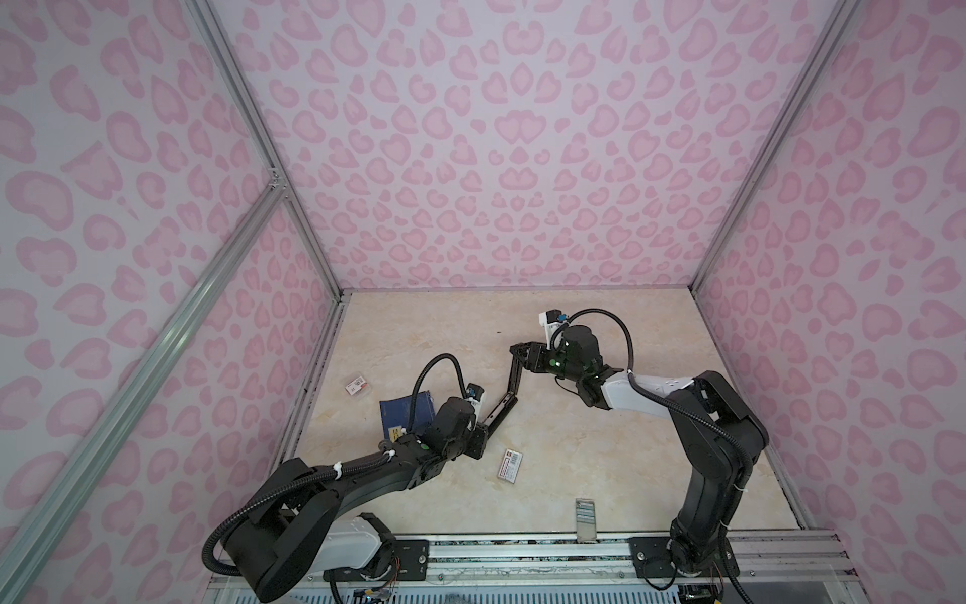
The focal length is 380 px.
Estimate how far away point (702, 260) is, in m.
1.193
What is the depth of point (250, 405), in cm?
85.3
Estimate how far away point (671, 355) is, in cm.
107.4
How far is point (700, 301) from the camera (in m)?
1.265
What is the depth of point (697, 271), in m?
1.221
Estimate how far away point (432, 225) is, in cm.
108.2
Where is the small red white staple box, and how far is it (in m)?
(357, 384), 0.972 m
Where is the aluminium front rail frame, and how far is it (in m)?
(481, 570), 0.738 m
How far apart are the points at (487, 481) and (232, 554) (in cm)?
51.2
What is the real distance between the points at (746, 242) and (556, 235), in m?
0.518
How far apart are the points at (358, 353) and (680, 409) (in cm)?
85.5
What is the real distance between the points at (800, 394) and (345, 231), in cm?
123.4
